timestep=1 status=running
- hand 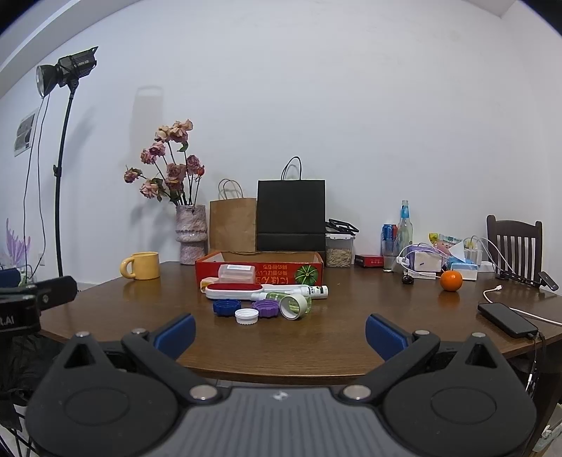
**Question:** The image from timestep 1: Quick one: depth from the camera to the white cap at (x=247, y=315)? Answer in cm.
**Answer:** 43.4

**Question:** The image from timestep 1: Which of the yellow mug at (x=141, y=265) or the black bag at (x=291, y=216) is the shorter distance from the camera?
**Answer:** yellow mug

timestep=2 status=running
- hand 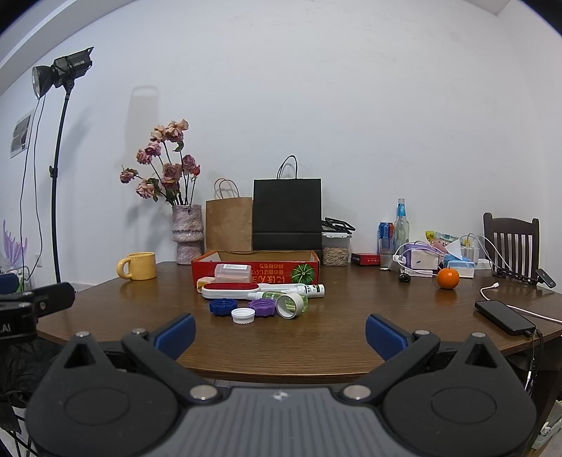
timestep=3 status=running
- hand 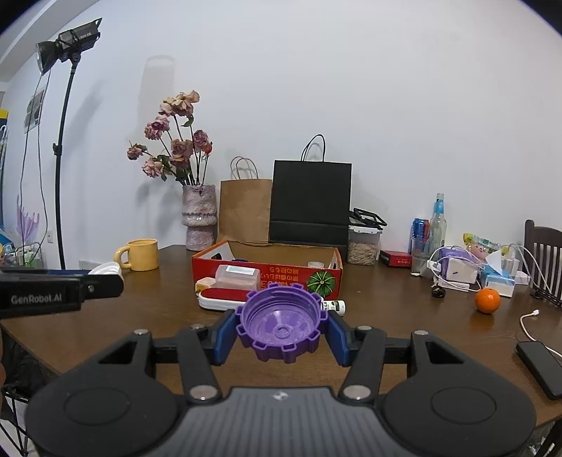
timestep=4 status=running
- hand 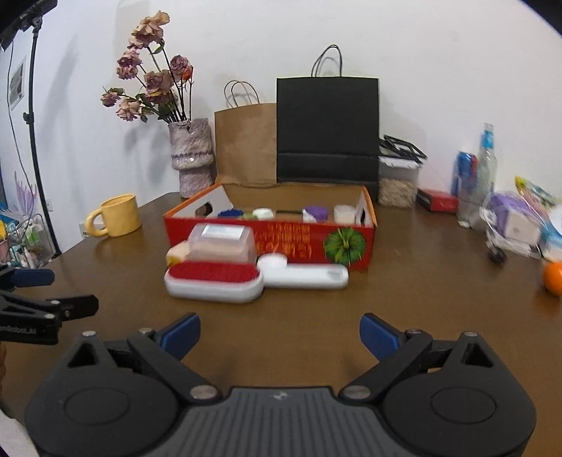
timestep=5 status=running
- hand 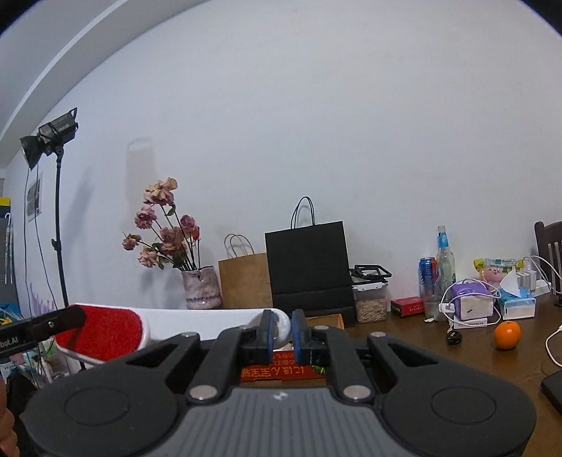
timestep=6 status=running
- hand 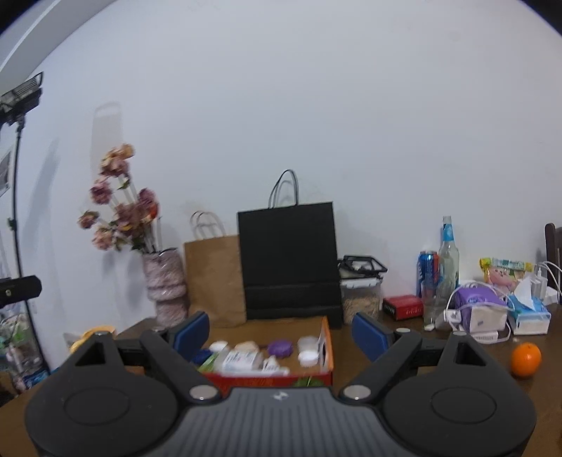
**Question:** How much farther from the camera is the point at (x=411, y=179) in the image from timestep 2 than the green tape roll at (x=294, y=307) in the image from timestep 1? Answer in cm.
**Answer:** 52.1

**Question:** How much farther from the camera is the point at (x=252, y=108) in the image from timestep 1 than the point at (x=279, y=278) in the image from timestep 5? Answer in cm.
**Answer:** 18.8

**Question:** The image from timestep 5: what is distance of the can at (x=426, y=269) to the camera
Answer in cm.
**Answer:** 76.3

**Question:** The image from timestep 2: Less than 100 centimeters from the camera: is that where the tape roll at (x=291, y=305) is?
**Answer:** yep

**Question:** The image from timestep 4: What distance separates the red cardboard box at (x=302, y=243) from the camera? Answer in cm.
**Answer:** 36.1

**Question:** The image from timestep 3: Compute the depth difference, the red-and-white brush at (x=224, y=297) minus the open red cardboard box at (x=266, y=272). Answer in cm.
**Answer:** -7.3

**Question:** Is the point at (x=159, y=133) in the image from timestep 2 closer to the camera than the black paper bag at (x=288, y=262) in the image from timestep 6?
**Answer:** nope

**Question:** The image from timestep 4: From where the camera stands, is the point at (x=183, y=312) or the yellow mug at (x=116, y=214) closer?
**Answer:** point at (x=183, y=312)

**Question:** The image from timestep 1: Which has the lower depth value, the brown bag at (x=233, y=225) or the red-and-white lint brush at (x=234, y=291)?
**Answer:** red-and-white lint brush

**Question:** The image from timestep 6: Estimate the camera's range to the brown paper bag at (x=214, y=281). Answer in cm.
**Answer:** 74.8

